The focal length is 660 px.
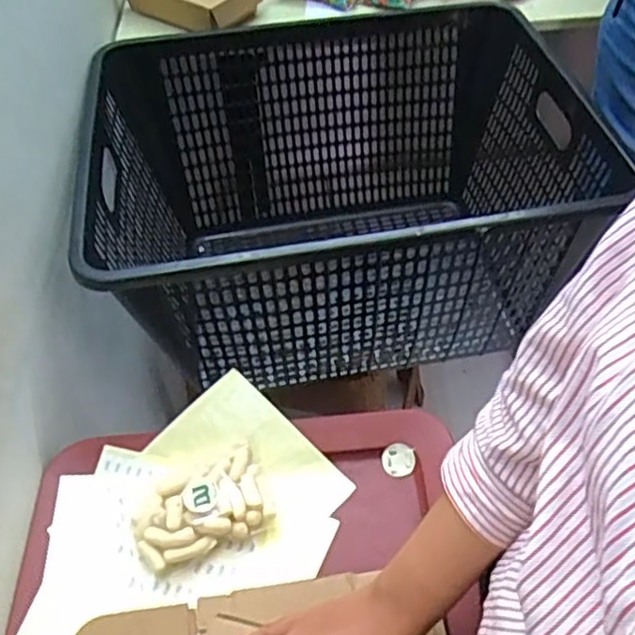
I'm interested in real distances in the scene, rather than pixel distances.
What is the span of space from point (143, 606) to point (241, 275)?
28.4 centimetres

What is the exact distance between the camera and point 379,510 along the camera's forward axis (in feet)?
1.961

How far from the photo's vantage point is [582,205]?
0.612 m

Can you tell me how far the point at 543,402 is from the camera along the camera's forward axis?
38.0 centimetres

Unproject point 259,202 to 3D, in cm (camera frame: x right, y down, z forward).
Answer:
(-9.2, -18.4, 104.9)

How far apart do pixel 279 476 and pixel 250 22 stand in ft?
2.087

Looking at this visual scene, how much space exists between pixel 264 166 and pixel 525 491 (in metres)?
0.731

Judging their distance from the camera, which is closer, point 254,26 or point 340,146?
point 254,26

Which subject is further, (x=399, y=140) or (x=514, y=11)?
(x=399, y=140)

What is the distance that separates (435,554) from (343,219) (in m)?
0.719

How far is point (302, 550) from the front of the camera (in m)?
0.576

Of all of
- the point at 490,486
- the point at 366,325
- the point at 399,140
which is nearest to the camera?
the point at 490,486

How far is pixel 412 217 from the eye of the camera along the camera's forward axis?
1.086m

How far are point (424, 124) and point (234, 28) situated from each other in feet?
1.032

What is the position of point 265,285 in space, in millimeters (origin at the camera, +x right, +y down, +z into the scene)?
(-49, -31, 641)

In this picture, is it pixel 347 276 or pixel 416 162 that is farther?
pixel 416 162

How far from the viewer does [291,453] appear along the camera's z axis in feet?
2.038

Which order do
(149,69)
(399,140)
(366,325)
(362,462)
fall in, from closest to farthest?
1. (362,462)
2. (366,325)
3. (149,69)
4. (399,140)

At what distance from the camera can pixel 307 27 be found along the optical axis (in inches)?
34.66

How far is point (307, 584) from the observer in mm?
554

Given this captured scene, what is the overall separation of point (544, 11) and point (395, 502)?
718mm

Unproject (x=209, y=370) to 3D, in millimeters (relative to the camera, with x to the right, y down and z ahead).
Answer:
(-122, 59, 772)

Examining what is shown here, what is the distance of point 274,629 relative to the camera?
0.478m
